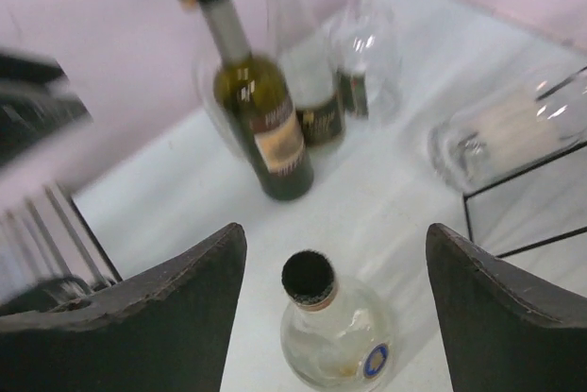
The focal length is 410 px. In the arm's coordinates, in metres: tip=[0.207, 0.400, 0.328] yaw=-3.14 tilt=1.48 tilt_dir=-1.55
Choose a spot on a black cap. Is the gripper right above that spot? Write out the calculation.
Black cap: at (308, 273)
Where the gripper would land: (369, 337)
Offset right in the picture: about -0.025 m
Offset up in the picture: about 0.014 m
Picture right, in the arm's axes = (cos(yaw), sin(yaw)) = (cos(-3.14), sin(-3.14)) = (-1.000, -0.002)
Picture up, in the arm's axes = (-sin(yaw), cos(yaw)) = (0.002, -1.000)
Move = offset right * picture right + offset up * picture up = -0.025 * (-1.000, -0.002) + 0.014 * (0.002, -1.000) = (0.025, -0.014) m
Goal = tip + move = (0.207, 0.400) + (0.025, -0.014) = (0.232, 0.386) m
Distance to move = sqrt(0.025^2 + (-0.014)^2) = 0.029 m
Lined up (within 0.02 m)? 0.029 >= 0.02, so no
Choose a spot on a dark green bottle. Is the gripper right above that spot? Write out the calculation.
Dark green bottle: at (250, 89)
Where the gripper would land: (369, 337)
Offset right in the picture: about -0.099 m
Offset up in the picture: about 0.220 m
Picture right, in the arm's axes = (cos(yaw), sin(yaw)) = (cos(-3.14), sin(-3.14)) = (-1.000, -0.002)
Picture up, in the arm's axes = (-sin(yaw), cos(yaw)) = (0.002, -1.000)
Move = offset right * picture right + offset up * picture up = -0.099 * (-1.000, -0.002) + 0.220 * (0.002, -1.000) = (0.099, -0.220) m
Goal = tip + move = (0.207, 0.400) + (0.099, -0.220) = (0.306, 0.180) m
Distance to move = sqrt(0.099^2 + (-0.220)^2) = 0.241 m
Lined up (within 0.02 m)? 0.241 >= 0.02, so no
